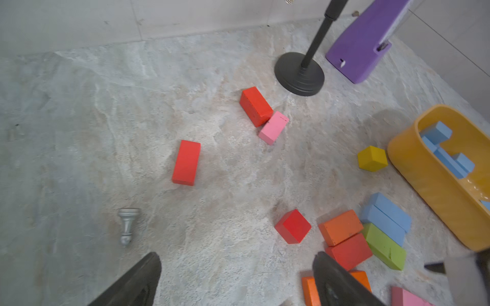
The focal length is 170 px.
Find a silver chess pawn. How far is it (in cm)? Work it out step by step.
Position in the image: (127, 225)
Edges: (128, 208), (128, 243)
Size in the image = 243 - 208 = 35 px
Real size: about 3.8 cm
Distance from the camera = focal length * real size / size in the image = 170 * 3.8 / 35 = 18.5 cm
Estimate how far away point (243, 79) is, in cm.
34.2
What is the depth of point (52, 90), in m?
0.261
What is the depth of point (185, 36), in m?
0.364
